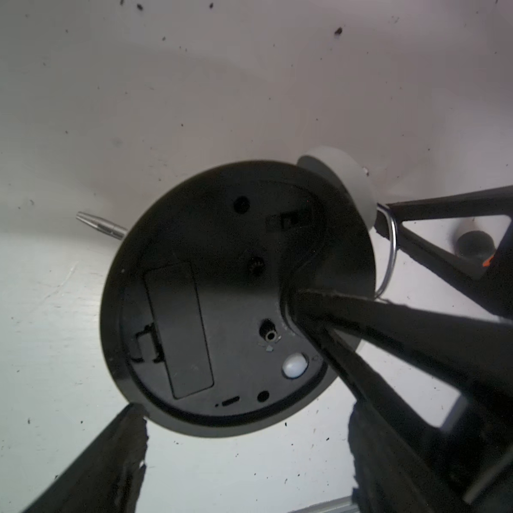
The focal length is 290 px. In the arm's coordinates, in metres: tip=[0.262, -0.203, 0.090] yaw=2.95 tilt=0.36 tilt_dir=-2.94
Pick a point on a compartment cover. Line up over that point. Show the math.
Compartment cover: at (178, 326)
Going straight down, the gripper lands at: (228, 362)
Offset right in the picture ≈ -0.018 m
Offset up in the picture ≈ 0.020 m
Picture right, in the arm's axes = (cos(yaw), sin(yaw)) = (cos(2.95), sin(2.95)) = (-0.982, 0.190)
Picture up, in the arm's axes = (-sin(yaw), cos(yaw)) = (-0.190, -0.982)
Move = offset right × picture right + offset up × picture up = -0.018 × (-0.982, 0.190) + 0.020 × (-0.190, -0.982) = (0.014, -0.023) m
Goal = tip + move = (0.262, -0.203) + (0.014, -0.023) = (0.276, -0.226) m
Length of the move = √(0.014² + (-0.023)²) = 0.027 m
Already lined up (within 0.02 m)? 0.027 ≥ 0.02, so no
